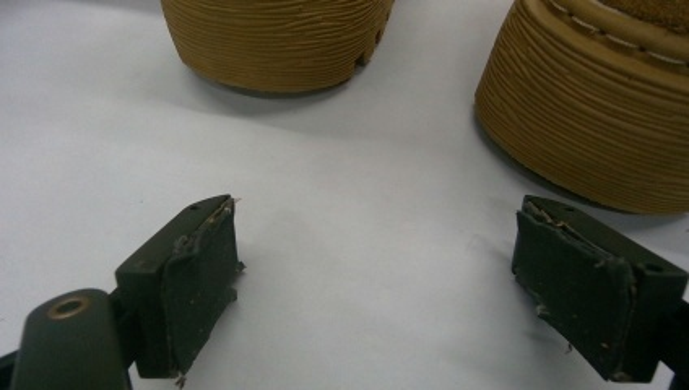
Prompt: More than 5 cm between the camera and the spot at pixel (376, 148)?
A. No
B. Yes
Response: B.

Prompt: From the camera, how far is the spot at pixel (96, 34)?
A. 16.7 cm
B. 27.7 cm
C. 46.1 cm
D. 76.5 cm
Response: A.

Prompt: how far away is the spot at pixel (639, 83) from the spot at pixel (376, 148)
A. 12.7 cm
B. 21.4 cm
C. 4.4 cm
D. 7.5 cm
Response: D.

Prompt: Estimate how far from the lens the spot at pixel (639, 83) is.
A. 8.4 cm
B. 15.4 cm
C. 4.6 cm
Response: A.

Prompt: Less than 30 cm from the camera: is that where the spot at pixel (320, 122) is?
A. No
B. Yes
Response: B.

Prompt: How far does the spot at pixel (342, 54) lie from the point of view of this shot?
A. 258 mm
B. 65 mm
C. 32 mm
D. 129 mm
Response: D.

